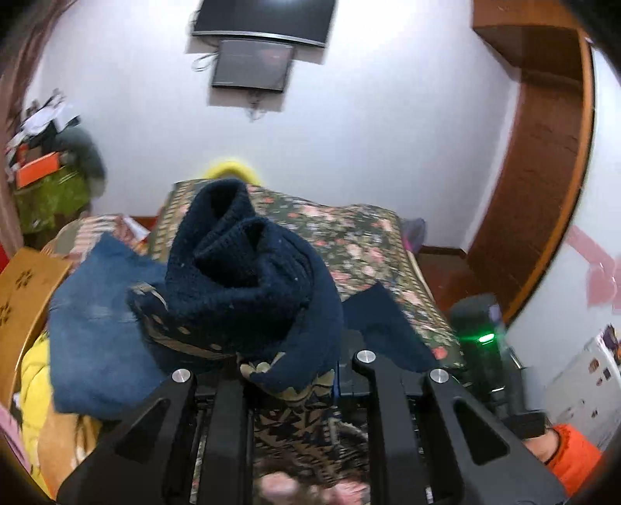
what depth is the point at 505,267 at roughly 1515 mm
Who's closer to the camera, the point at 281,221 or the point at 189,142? the point at 281,221
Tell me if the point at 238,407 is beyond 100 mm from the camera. nope
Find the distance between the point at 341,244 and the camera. roughly 649 mm
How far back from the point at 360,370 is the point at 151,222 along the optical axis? roughly 634 mm
